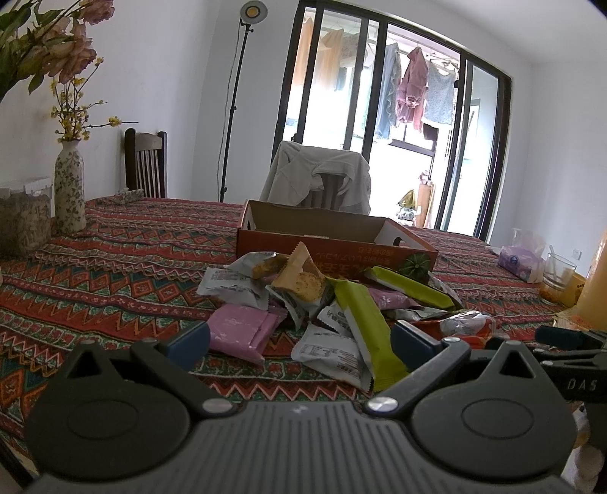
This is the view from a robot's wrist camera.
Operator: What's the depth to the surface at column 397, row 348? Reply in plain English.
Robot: The distance from the camera to the surface at column 397, row 348 is 126 mm.
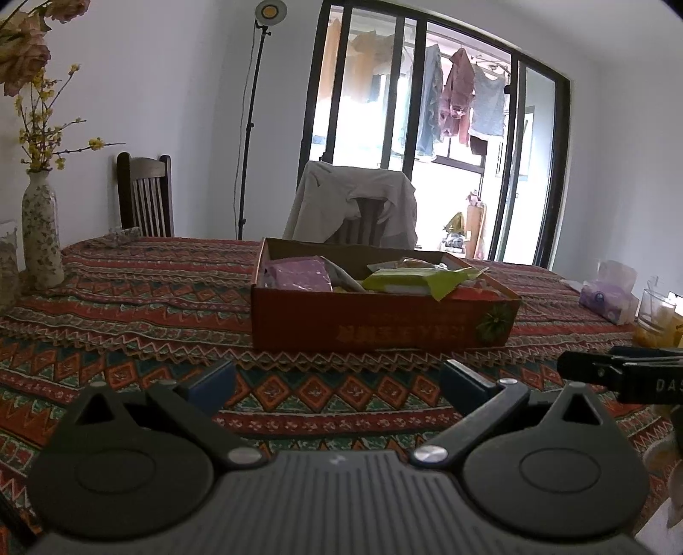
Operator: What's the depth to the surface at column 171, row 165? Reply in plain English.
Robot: The distance from the camera to the surface at column 171, row 165 is 1201 mm.
